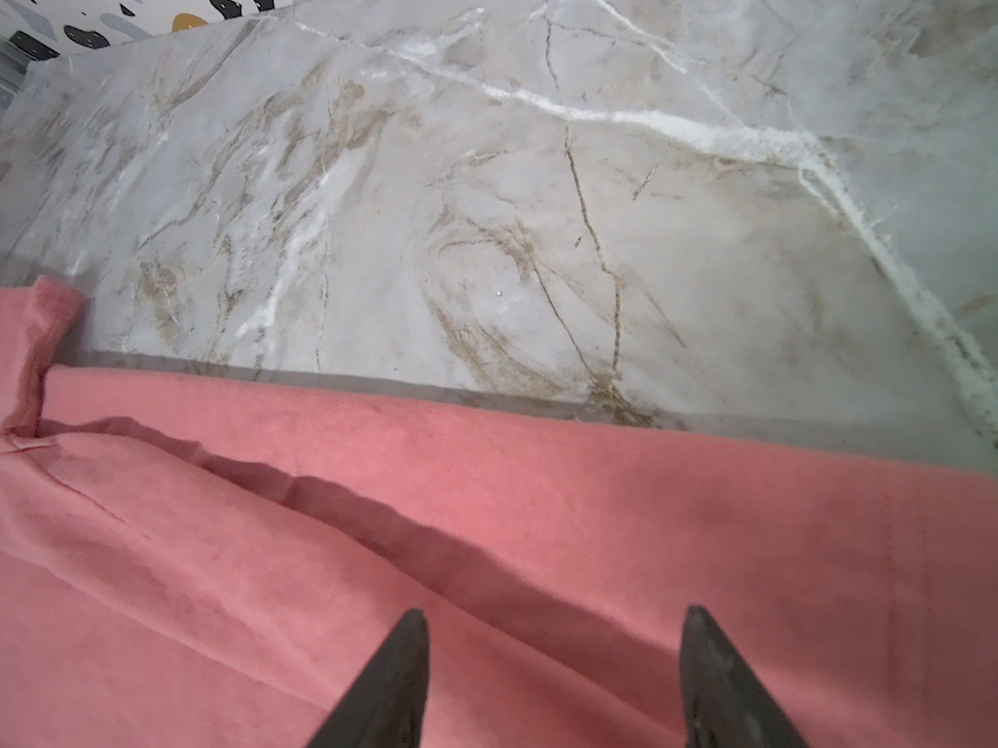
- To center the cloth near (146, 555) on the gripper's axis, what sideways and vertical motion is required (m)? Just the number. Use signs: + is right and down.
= (-0.166, 0.077)
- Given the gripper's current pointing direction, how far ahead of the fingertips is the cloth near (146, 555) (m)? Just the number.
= 0.088
